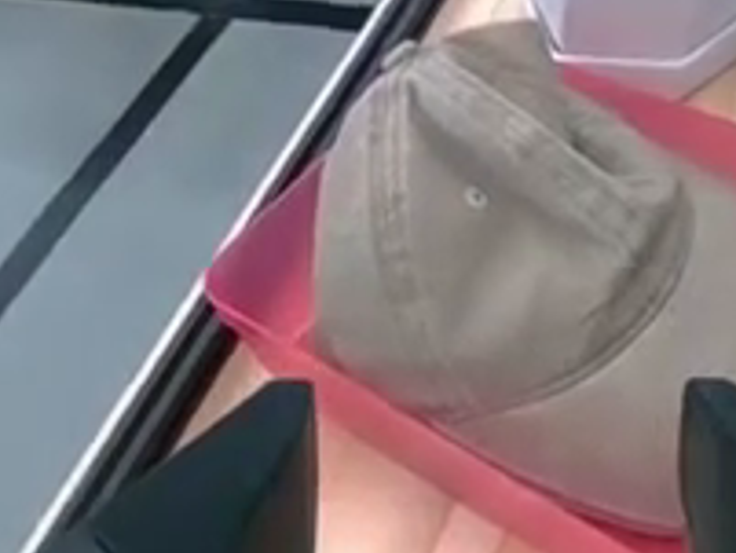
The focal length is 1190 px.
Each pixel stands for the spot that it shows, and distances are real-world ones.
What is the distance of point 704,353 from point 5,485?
1.546 meters

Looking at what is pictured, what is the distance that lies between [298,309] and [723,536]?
45.5cm

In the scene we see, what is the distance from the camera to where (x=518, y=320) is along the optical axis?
0.392m

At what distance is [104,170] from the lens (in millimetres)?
2211

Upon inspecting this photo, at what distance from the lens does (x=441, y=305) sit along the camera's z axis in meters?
0.391

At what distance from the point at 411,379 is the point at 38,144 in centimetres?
203.8

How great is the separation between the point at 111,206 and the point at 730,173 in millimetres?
1757

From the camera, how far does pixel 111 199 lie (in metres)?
2.148

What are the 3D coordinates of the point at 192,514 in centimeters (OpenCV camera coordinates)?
(-1.1, 1.5, 7.8)

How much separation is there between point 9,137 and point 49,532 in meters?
1.976

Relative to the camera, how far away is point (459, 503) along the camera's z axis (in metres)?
0.487

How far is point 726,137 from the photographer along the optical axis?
484mm

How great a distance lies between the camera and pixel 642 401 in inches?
16.13

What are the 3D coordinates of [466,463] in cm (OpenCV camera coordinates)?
(3.6, 6.8, 43.8)

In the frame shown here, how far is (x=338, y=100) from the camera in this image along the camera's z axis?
653mm

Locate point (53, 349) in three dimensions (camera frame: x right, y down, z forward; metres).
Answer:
(-0.510, 0.117, 1.940)

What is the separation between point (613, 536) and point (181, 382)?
0.213 metres

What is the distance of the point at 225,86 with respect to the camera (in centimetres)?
228.8
